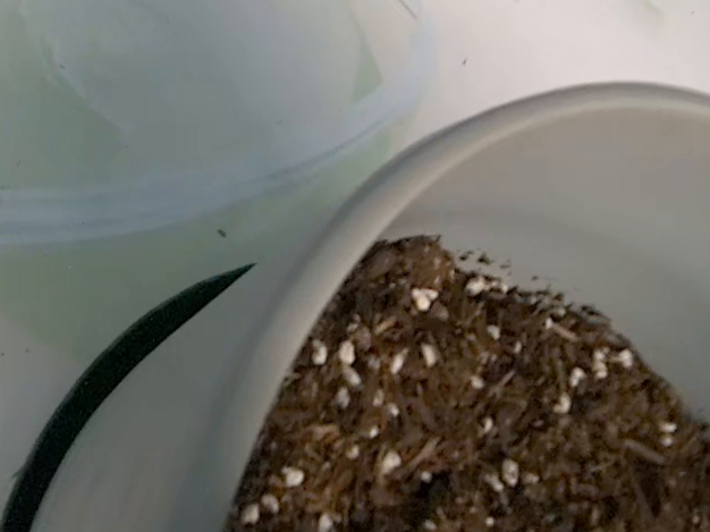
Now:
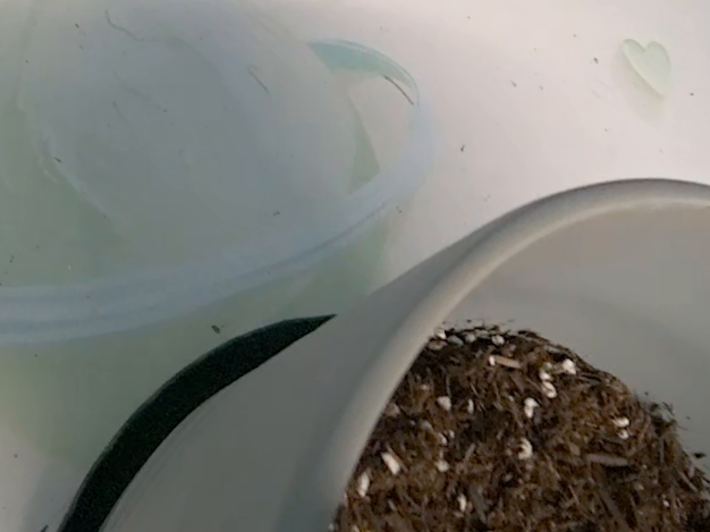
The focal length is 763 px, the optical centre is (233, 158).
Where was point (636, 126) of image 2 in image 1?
[637, 43]
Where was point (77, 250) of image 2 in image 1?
[83, 154]
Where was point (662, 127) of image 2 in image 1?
[663, 45]
